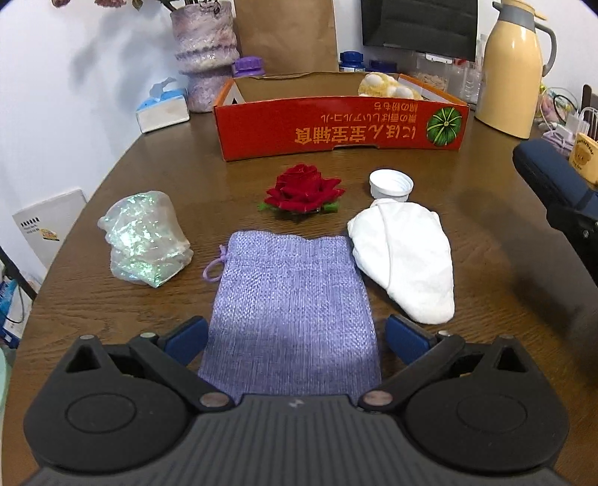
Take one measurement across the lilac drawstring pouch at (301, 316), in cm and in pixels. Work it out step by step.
Actual size ≈ 9.3 cm
Opposite edges: (212, 316), (370, 316)
Size in the image = 370 - 212 = 158 px
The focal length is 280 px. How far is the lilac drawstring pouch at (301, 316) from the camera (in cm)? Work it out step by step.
Depth = focal length * actual size / size in the image = 280 * 9.3 / 158 = 16.5 cm
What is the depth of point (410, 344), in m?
0.112
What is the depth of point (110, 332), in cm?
15.5
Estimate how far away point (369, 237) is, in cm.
18.3
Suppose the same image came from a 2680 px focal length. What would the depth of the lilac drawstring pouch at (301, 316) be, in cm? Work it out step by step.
Depth = focal length * actual size / size in the image = 2680 * 9.3 / 158 = 157.7 cm
